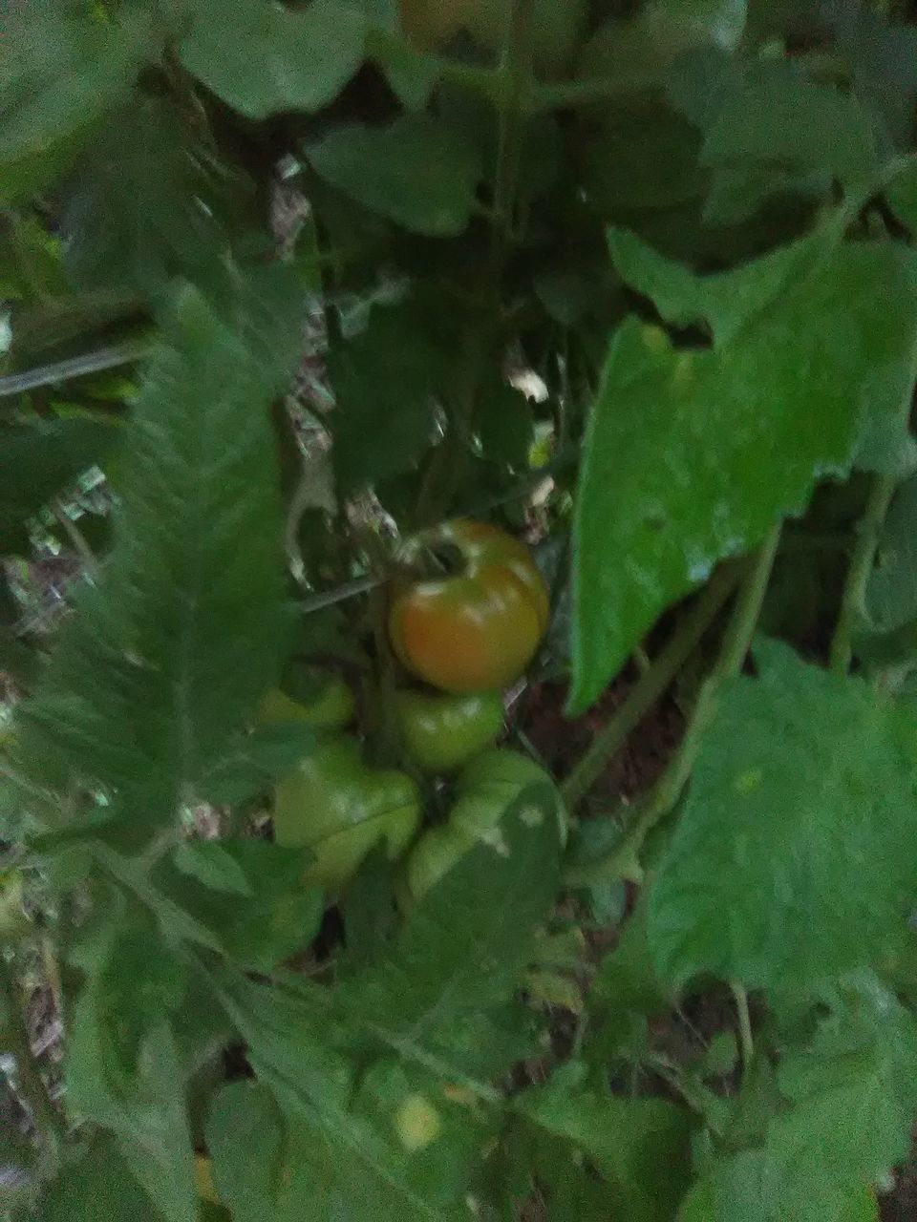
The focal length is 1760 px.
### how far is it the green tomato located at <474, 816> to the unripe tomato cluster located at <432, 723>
The distance is about 49mm.

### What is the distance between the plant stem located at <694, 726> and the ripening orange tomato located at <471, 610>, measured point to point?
Around 98mm, point to point.

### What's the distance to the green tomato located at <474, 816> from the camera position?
It's roughly 638mm from the lens.

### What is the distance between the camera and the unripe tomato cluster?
Estimated at 671mm.

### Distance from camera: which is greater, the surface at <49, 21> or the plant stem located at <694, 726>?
The plant stem located at <694, 726> is further.

